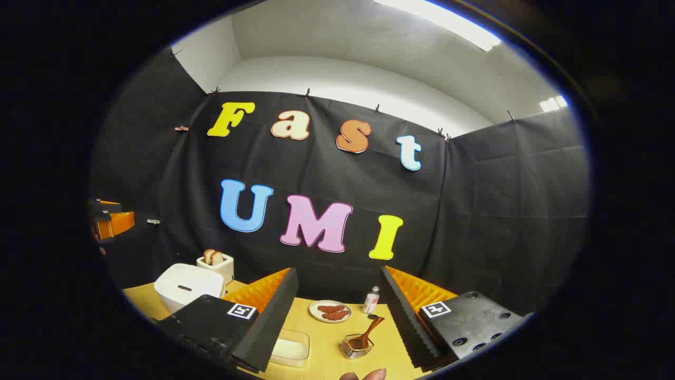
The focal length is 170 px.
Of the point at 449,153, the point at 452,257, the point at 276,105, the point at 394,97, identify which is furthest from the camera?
the point at 394,97

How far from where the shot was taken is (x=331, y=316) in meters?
0.574

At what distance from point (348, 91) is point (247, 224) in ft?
4.733

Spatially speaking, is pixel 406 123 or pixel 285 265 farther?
pixel 406 123

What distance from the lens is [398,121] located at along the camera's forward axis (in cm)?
113.2

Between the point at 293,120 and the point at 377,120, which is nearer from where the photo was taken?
the point at 293,120

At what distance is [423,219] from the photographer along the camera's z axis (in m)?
0.995

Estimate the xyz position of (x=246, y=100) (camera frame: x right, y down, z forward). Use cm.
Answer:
(-64.5, -74.4, 88.7)

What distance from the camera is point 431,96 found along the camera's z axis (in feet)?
5.503

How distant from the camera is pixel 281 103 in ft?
3.217

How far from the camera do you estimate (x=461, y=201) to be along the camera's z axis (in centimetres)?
87.3

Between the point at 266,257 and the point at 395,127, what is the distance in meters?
1.303

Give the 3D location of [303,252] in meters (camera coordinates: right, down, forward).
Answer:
(-0.191, 0.369, 0.871)

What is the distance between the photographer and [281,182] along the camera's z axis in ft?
3.007

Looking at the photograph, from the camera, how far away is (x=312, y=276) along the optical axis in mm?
852

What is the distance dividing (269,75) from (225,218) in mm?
1291

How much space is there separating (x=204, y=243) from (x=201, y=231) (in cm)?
8.2
